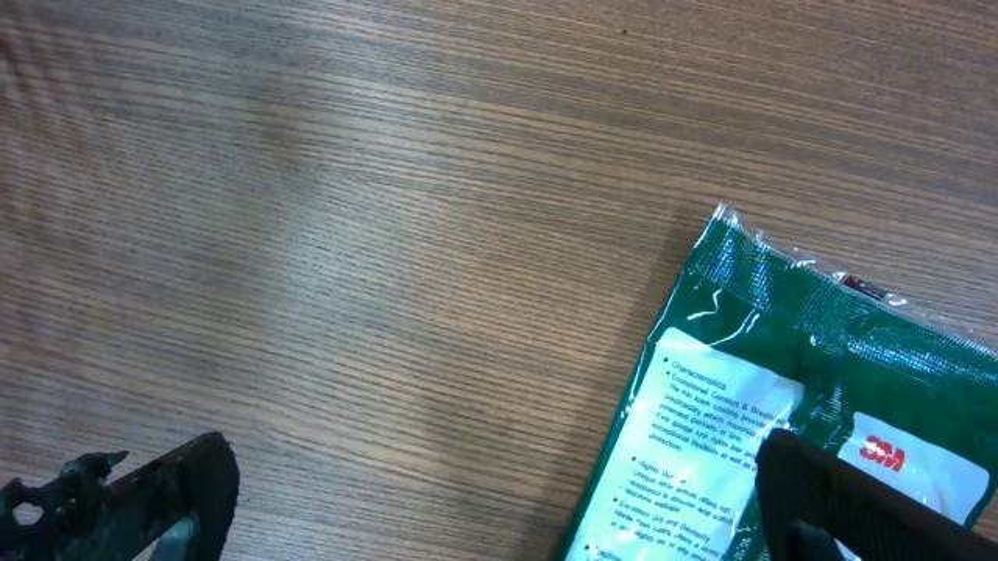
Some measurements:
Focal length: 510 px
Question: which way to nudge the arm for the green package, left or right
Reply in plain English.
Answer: I'd say right.

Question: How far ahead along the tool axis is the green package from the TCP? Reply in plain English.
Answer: Approximately 7.6 centimeters.

